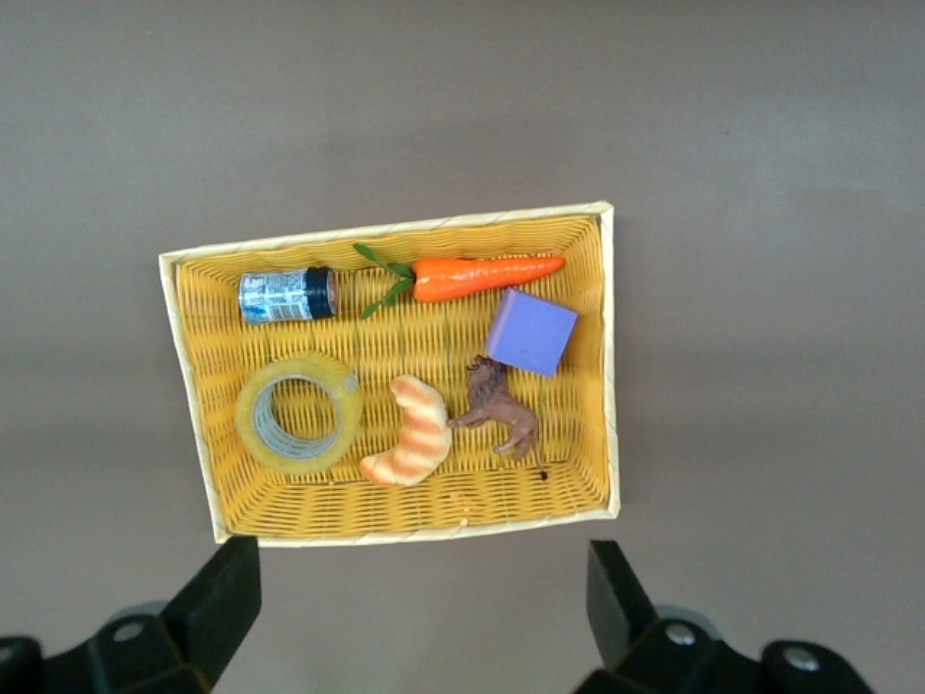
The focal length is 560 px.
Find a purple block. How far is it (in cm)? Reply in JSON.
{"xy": [531, 328], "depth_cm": 49.1}
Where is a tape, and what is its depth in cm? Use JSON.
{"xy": [291, 454], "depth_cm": 53.0}
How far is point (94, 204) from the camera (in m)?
0.528
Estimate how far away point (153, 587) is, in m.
0.602
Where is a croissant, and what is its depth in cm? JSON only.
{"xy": [425, 437], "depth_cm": 53.5}
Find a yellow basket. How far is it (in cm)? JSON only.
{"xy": [483, 492], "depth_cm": 55.6}
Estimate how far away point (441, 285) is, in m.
0.507
